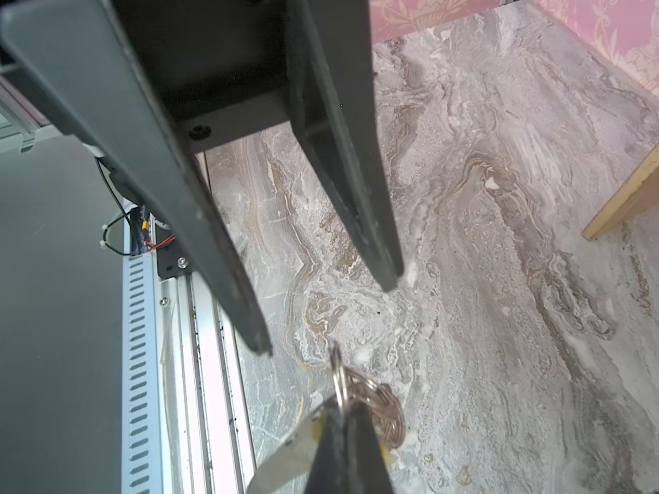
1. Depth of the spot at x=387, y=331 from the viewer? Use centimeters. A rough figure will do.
about 41 centimeters
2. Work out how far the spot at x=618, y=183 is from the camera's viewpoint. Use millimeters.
about 460 millimeters
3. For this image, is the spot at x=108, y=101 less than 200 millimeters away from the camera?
yes
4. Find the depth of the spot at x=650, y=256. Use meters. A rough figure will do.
about 0.41 meters
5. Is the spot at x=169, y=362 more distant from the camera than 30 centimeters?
yes
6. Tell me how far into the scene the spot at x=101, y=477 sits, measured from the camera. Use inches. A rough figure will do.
about 15 inches
